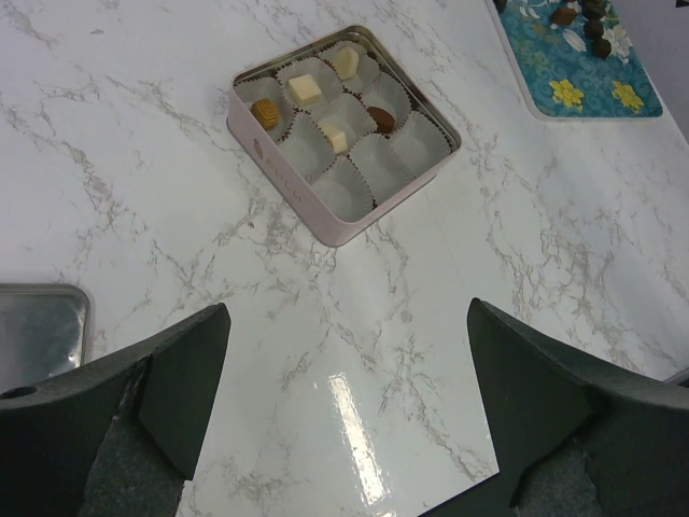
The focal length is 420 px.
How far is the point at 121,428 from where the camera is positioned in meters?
0.080

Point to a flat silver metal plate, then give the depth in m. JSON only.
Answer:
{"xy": [38, 329], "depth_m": 0.319}

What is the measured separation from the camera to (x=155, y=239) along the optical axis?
0.371 m

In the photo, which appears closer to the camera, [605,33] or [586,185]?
[586,185]

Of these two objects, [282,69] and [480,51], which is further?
[480,51]

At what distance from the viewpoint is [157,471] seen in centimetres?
9.5

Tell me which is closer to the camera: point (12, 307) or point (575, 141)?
point (12, 307)

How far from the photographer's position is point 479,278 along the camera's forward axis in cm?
46.4

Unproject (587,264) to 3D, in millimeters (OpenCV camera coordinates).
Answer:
(295, 6, 521)

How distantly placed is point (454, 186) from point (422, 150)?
0.058m

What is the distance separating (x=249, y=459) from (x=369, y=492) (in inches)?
4.25

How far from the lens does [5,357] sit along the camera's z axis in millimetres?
307

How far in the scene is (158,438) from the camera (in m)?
0.095

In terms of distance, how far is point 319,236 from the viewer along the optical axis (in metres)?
0.412

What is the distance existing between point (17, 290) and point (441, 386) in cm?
37.2

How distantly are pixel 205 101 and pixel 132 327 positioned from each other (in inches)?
9.29

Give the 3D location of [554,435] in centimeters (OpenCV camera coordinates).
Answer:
(4.2, 3.6, 8.6)

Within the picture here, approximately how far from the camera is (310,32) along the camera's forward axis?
0.502 m
